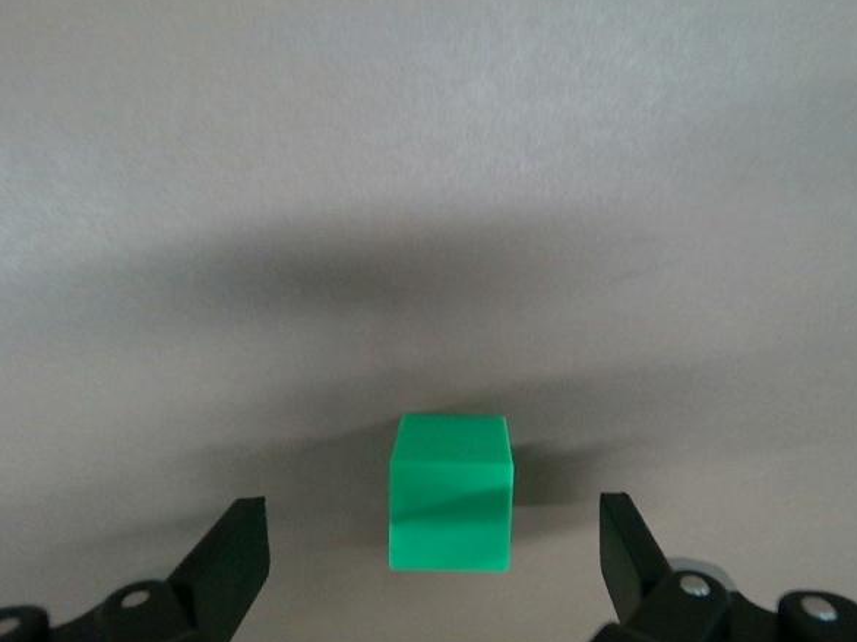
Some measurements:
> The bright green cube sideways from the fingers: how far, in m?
Right 0.006 m.
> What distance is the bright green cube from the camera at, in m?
0.149 m.
